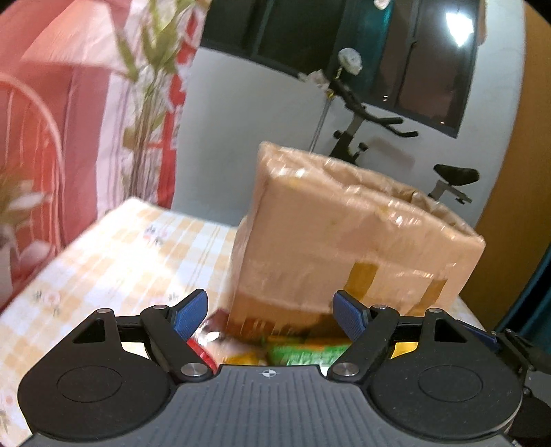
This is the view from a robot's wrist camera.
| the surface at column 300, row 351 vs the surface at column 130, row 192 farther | the surface at column 130, row 192 |
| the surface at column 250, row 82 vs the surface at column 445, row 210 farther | the surface at column 250, row 82 |
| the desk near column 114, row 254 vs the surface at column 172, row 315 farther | the desk near column 114, row 254 |
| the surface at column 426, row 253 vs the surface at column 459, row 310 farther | the surface at column 459, row 310 |
